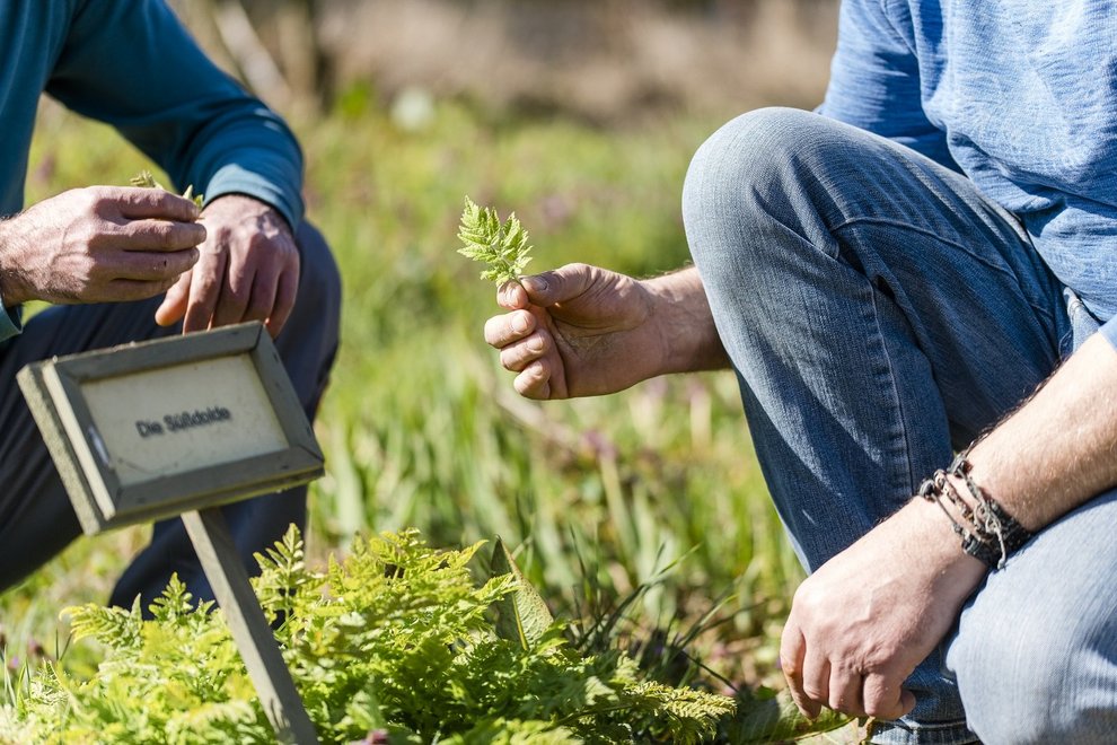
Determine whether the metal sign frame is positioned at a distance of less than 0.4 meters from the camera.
No.
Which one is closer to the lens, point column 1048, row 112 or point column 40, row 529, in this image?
Point column 1048, row 112.
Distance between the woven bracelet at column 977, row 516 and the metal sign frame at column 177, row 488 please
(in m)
0.51 meters.
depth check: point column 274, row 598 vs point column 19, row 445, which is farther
Point column 19, row 445.
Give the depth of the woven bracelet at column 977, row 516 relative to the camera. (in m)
1.20 meters.
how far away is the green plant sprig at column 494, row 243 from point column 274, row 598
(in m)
0.28 meters.
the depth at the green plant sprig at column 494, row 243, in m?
1.24 meters.
